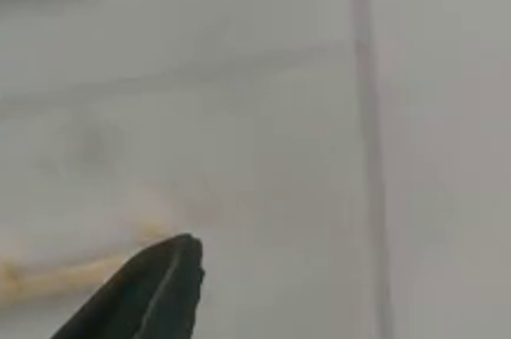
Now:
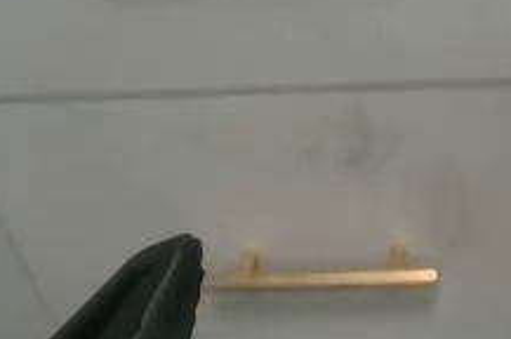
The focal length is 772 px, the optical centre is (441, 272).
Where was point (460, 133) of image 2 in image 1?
[182, 118]
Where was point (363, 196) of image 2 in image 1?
[105, 189]
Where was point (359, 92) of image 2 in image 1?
[76, 99]
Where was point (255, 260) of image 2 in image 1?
[8, 267]
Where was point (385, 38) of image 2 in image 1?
[89, 48]
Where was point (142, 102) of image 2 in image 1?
out of view
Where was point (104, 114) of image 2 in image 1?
out of view
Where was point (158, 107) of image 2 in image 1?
out of view
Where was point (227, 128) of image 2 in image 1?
out of view
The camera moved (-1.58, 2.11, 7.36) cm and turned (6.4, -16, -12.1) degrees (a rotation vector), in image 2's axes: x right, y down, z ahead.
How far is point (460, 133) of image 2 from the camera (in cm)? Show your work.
Match in image 1: (182, 118)
Lens distortion: small
With the camera's turn undone = (182, 118) rotated by (-6.4, 16, 12.1) degrees = (434, 185)
Shift in y = 185 - 133 = 52 px
Pixels from centre = 185 - 272 = -87 px
Depth = (focal length * move down - pixels from centre * move ahead) / shift = (772 * 2.11 - (-87) * 7.36) / 52 = (1628.92 - (-640.32)) / 52 = 2269.24 / 52 = 43.6 cm
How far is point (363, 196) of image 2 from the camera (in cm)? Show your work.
Match in image 1: (105, 189)
Lens distortion: small
With the camera's turn undone = (105, 189) rotated by (-6.4, 16, 12.1) degrees = (353, 237)
Shift in y = 237 - 196 = 41 px
Pixels from centre = 237 - 272 = -35 px
Depth = (focal length * move down - pixels from centre * move ahead) / shift = (772 * 2.11 - (-35) * 7.36) / 41 = (1628.92 - (-257.6)) / 41 = 1886.52 / 41 = 46.0 cm
